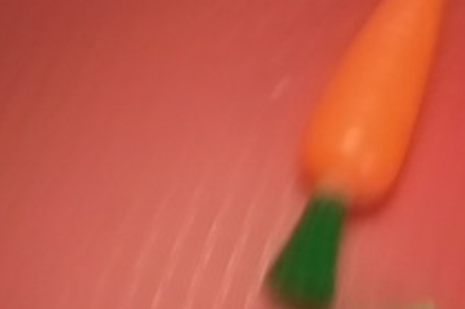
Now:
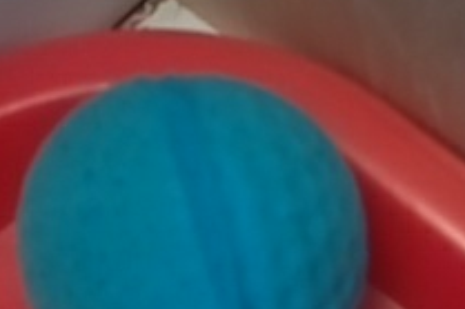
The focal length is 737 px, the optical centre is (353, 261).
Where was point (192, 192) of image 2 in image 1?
out of view
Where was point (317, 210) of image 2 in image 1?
out of view
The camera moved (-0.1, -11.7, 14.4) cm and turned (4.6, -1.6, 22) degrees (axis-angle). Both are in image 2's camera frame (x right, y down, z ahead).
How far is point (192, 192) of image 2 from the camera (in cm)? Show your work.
Match in image 1: out of view, so can't triangulate
Depth by eye ≈ 6.9 cm
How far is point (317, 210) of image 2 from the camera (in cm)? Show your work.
Match in image 1: out of view, so can't triangulate
Depth by eye ≈ 7.5 cm
